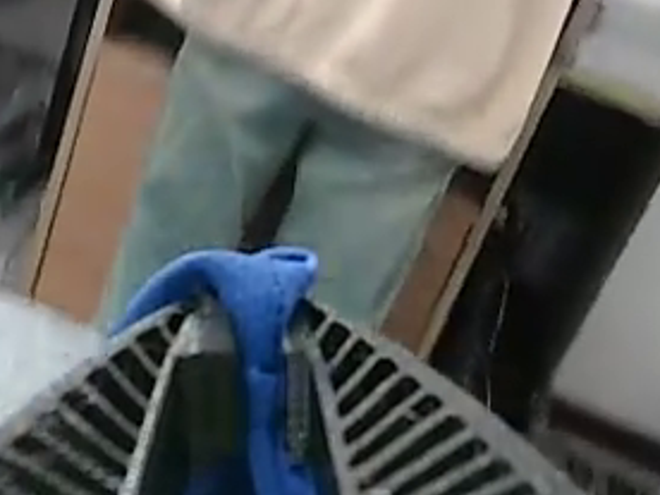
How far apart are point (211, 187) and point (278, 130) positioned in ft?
0.341

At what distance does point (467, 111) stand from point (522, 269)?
2.439 ft

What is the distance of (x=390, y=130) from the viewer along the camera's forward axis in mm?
1088

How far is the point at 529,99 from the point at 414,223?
0.635ft

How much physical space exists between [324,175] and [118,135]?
352mm

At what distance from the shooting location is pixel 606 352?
6.580ft

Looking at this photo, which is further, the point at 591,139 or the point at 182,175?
the point at 591,139

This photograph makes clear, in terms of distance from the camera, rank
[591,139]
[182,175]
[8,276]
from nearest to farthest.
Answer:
[182,175] < [591,139] < [8,276]

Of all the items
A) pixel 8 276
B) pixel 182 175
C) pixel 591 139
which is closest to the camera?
pixel 182 175

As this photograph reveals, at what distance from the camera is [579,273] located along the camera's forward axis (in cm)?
174.2

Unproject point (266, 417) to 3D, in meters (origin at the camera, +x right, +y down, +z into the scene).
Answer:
(-0.007, 0.020, 0.131)

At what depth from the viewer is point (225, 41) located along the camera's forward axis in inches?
41.77

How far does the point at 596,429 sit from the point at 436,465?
2045 mm

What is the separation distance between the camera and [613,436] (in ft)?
6.765

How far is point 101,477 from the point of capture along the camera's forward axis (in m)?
0.100

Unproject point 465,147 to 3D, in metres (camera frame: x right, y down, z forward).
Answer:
(0.135, -0.100, 1.086)

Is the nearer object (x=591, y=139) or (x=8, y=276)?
(x=591, y=139)

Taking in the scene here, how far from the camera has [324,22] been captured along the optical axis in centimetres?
102.2

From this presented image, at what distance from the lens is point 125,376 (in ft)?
0.381

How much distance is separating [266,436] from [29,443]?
0.118 ft

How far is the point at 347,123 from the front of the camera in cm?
111.3

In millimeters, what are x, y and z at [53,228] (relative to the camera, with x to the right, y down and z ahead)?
(-371, -26, 1465)
